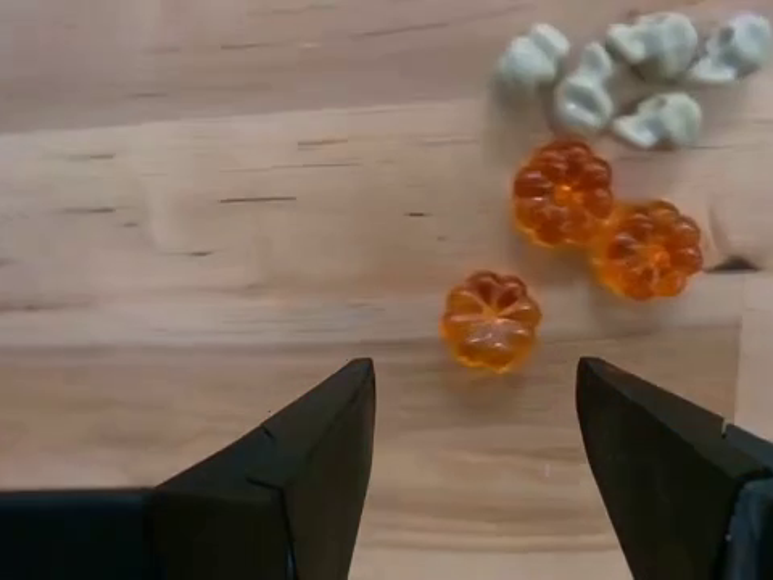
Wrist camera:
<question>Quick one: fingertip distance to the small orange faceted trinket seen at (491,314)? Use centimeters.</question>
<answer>1.8 centimeters</answer>
